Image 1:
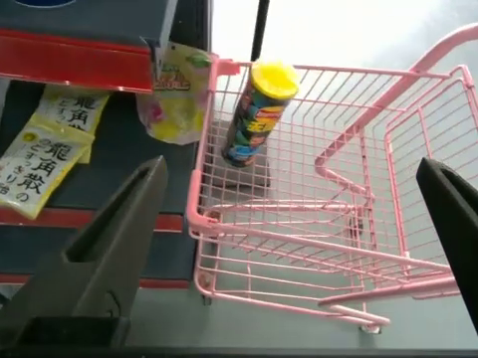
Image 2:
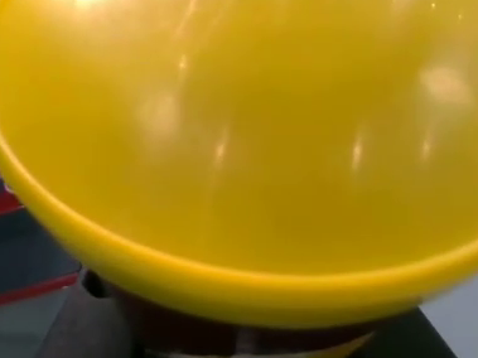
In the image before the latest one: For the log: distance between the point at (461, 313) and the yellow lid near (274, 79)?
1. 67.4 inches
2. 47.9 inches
2
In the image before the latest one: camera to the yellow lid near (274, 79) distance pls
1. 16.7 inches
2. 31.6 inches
1
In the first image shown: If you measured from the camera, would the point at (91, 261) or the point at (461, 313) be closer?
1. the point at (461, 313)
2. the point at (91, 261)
2
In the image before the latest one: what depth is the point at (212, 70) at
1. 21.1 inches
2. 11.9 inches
1
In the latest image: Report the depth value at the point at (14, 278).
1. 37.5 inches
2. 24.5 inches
1
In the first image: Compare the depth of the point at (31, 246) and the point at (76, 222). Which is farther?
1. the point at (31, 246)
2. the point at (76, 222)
1
